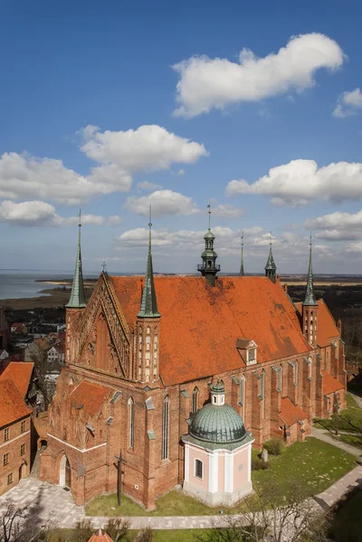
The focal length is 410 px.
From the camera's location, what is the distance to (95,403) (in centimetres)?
3216

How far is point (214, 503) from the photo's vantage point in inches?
1177

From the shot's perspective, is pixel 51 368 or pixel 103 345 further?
pixel 51 368

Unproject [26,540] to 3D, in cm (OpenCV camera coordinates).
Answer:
(-947, 1658, 2516)

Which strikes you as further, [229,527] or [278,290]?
[278,290]

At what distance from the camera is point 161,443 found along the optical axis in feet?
103

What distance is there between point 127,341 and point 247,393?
14.6 meters

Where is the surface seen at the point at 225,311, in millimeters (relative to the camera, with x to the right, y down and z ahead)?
(4498, 4044, 41156)

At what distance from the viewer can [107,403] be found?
31.7 m

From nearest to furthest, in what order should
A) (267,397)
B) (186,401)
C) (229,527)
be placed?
(229,527), (186,401), (267,397)

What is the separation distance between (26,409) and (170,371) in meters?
13.7

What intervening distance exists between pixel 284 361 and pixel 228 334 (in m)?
8.82

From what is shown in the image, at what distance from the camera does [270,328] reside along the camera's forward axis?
4447cm

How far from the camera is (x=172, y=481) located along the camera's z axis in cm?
3209

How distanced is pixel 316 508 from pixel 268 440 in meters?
10.9

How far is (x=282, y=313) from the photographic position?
158 feet

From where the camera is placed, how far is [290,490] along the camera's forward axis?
28828 millimetres

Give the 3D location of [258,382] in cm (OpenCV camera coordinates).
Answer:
(732, 1057, 3878)

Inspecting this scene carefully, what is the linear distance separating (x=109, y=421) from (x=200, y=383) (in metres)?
7.88

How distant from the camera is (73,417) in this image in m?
31.5

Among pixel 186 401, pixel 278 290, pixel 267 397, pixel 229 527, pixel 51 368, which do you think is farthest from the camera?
pixel 51 368

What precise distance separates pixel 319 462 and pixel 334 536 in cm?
1032
